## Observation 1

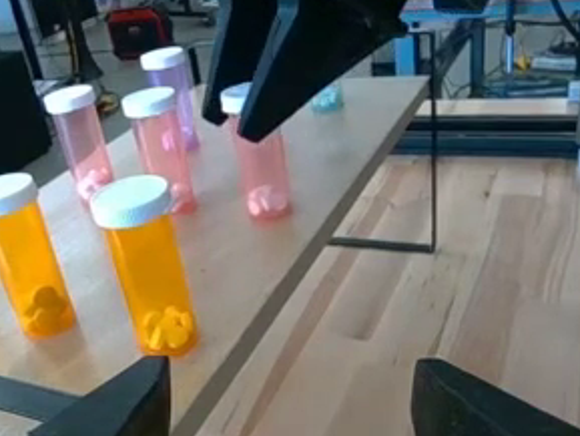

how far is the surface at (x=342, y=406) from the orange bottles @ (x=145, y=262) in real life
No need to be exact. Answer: 24 cm
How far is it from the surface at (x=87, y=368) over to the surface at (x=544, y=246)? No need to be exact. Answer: 42 cm
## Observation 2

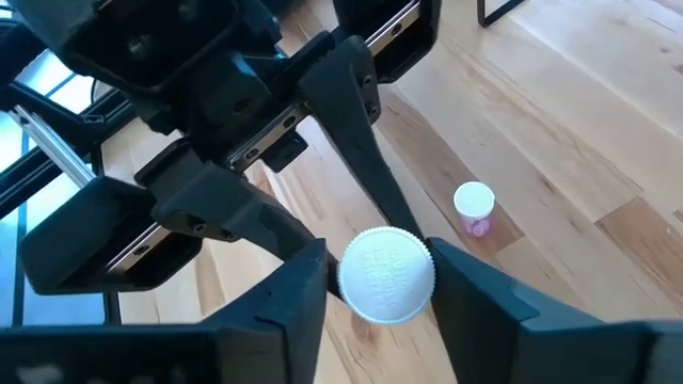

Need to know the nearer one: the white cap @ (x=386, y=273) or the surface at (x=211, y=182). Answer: the white cap @ (x=386, y=273)
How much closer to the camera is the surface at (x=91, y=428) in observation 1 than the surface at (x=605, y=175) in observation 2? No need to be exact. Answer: 20 cm
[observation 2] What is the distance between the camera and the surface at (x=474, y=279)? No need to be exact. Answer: 7 cm
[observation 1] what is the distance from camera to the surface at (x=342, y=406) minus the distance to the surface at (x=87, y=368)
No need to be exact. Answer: 17 cm
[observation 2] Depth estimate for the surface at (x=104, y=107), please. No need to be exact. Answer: 54 cm
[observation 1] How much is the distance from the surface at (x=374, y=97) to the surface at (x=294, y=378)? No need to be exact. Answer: 20 cm
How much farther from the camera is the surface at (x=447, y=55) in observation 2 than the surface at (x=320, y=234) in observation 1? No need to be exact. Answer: 6 cm
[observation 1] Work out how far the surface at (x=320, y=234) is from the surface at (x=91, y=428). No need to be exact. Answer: 24 cm
